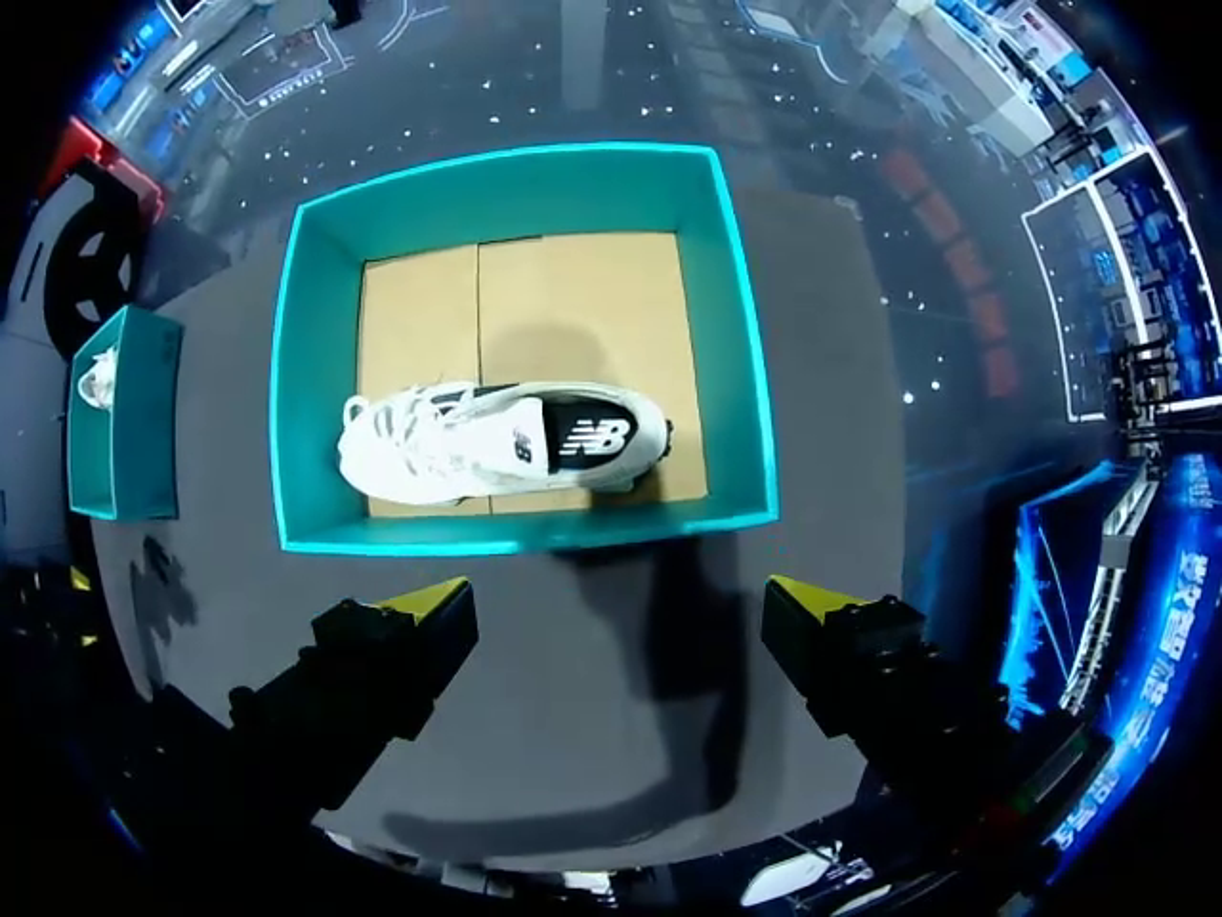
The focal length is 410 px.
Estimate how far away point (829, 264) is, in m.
0.426
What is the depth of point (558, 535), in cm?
24.8
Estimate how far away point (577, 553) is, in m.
0.382
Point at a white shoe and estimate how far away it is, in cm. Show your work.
Position in the image: (501, 438)
Opposite edges: (500, 387), (509, 496)
Size in the image = sqrt((509 - 500)^2 + (496 - 387)^2) = 109 px
True size: about 8.1 cm
Depth = focal length * true size / size in the image = 410 * 8.1 / 109 = 30.5 cm
